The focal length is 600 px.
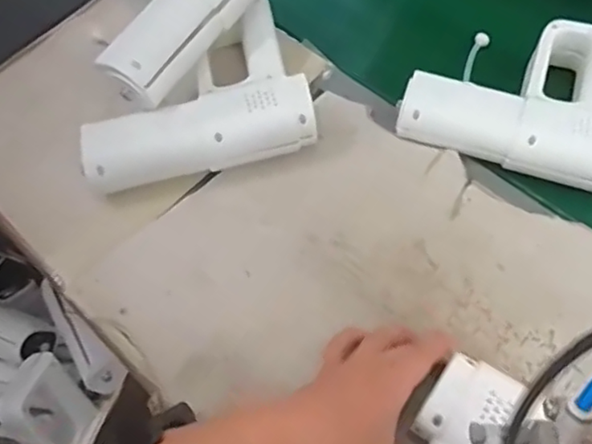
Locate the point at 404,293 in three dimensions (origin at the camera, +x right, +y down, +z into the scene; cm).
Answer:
(9.0, 5.7, 51.0)

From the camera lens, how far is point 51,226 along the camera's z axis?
54.8 centimetres

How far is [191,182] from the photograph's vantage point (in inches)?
22.16

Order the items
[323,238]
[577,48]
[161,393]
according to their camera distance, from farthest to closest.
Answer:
[577,48] > [323,238] > [161,393]

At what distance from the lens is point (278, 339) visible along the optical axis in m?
0.496

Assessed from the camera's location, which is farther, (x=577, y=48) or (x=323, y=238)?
(x=577, y=48)

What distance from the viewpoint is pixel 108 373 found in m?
0.820

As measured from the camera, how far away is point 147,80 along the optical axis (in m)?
0.515

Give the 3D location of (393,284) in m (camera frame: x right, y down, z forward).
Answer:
(0.082, 0.050, 0.513)

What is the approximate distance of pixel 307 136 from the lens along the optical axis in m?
0.548

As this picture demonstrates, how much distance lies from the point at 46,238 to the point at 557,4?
2.327 feet

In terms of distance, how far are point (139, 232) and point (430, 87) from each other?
0.296m

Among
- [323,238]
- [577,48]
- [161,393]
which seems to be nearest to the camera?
[161,393]

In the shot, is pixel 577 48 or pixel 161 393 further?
pixel 577 48

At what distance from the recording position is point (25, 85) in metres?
0.635

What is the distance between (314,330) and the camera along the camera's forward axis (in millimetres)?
497

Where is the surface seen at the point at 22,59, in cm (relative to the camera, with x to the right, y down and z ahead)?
(-30.0, -18.1, 65.1)

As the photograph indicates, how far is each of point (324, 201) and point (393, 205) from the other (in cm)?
6.3

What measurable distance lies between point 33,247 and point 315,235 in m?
0.251

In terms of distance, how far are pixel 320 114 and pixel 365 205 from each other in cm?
10.8

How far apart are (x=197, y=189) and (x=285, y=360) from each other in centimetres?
17.8

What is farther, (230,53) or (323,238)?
(230,53)

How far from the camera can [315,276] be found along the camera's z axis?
1.687 feet
